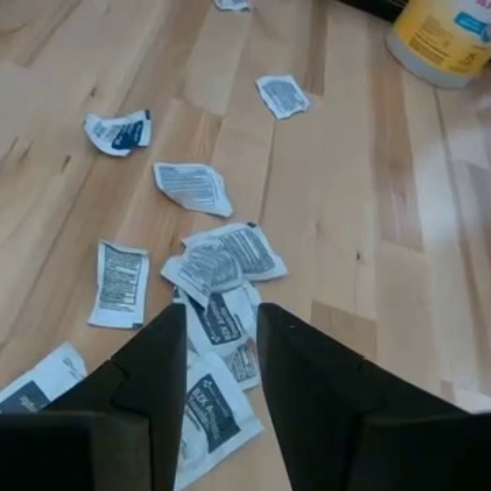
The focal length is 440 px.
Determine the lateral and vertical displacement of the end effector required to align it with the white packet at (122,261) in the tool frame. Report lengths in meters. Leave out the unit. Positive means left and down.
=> [0.047, 0.038]
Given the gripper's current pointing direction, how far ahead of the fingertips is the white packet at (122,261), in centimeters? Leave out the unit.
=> 14.1
